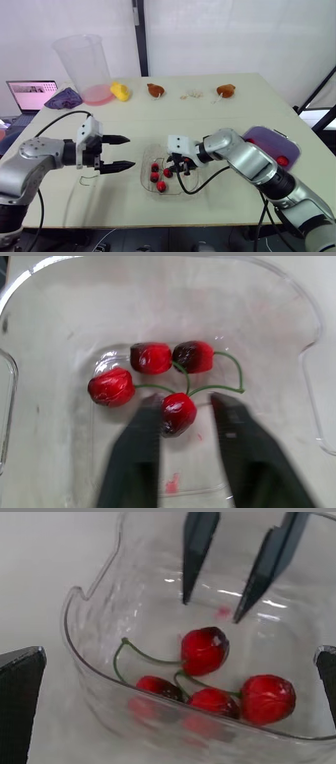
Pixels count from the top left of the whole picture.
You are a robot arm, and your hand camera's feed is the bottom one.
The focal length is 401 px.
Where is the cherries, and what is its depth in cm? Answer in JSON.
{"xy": [205, 649], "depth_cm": 23.1}
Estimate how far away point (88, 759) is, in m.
0.219
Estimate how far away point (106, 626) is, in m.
0.265
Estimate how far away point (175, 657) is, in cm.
26.4
